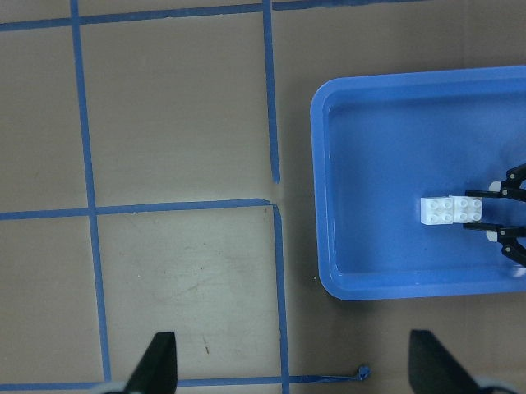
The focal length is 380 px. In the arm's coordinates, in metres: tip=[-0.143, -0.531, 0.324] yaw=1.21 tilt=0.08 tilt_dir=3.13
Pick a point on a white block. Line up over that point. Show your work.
White block: pixel (437, 209)
Spot straight below the gripper: (283, 232)
Error right in the image ~ 0.187 m
Error up in the image ~ 0.027 m
Image right, in the arm's axes = (cos(yaw), sin(yaw)) = (cos(1.21), sin(1.21)) = (0.353, 0.936)
Image up, in the arm's axes = (-sin(yaw), cos(yaw)) = (-0.936, 0.353)
Move = error right * image right + error up * image up = 0.187 * (0.353, 0.936) + 0.027 * (-0.936, 0.353) = (0.041, 0.185) m
New position = tip + move = (-0.143, -0.531) + (0.041, 0.185) = (-0.102, -0.346) m
Distance to move = sqrt(0.041**2 + 0.185**2) = 0.189 m
Lined up to begin with (within 0.02 m)? 0.189 >= 0.02, so no
